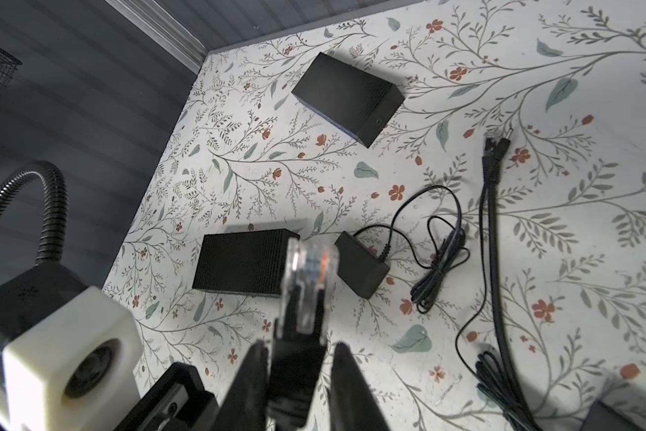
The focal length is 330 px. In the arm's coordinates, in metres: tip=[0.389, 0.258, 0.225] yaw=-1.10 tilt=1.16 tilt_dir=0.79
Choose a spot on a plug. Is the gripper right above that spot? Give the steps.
Plug: at (311, 277)
Spot straight below the gripper: (295, 360)
Error right in the picture ≈ 0.020 m
Error up in the picture ≈ 0.013 m
Picture right, in the arm's axes = (cos(yaw), sin(yaw)) = (cos(-1.10), sin(-1.10)) = (0.454, -0.891)
Picture up, in the arm's axes = (-sin(yaw), cos(yaw)) = (0.891, 0.454)
Move = error right · picture right + error up · picture up = 0.020 · (0.454, -0.891) + 0.013 · (0.891, 0.454) = (0.021, -0.012) m
New position = tip + move = (0.389, 0.258) + (0.021, -0.012) = (0.410, 0.246) m
Distance to move = √(0.021² + (-0.012)²) = 0.024 m
Lined up (within 0.02 m)? 0.024 ≥ 0.02, so no
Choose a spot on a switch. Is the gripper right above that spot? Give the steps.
Switch: at (346, 97)
Spot straight below the gripper: (295, 360)
Error right in the picture ≈ -0.048 m (as if seen from straight overhead; perspective puts the point's pixel right of the landing spot)
Error up in the picture ≈ 0.271 m
Picture right, in the arm's axes = (cos(yaw), sin(yaw)) = (cos(-1.10), sin(-1.10)) = (0.454, -0.891)
Picture up, in the arm's axes = (-sin(yaw), cos(yaw)) = (0.891, 0.454)
Move = error right · picture right + error up · picture up = -0.048 · (0.454, -0.891) + 0.271 · (0.891, 0.454) = (0.220, 0.166) m
New position = tip + move = (0.389, 0.258) + (0.220, 0.166) = (0.609, 0.424) m
Distance to move = √(0.220² + 0.166²) = 0.276 m
Lined up (within 0.02 m)? 0.276 ≥ 0.02, so no
